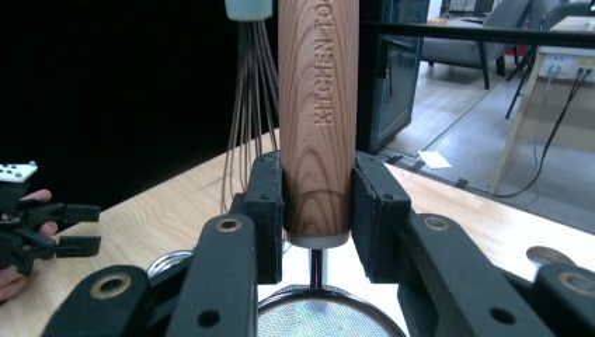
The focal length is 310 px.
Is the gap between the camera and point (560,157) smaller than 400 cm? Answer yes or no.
Yes
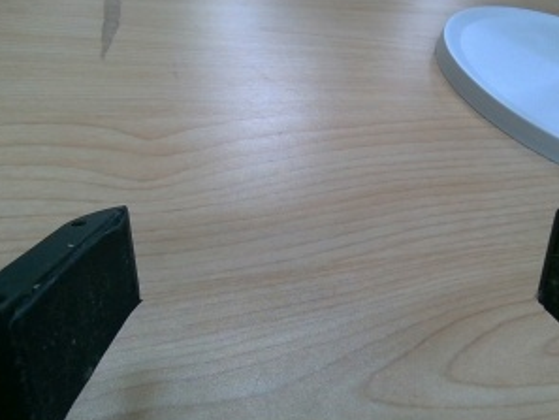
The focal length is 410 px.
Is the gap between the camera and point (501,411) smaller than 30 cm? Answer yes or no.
Yes
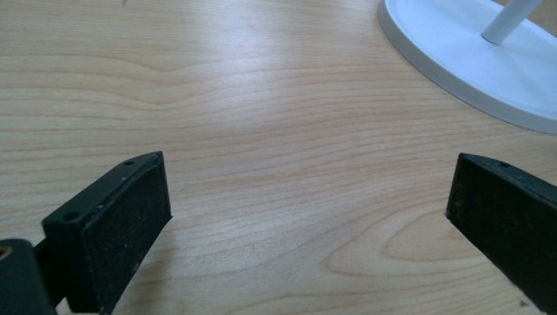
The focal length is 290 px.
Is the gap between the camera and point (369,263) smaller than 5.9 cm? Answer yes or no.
No
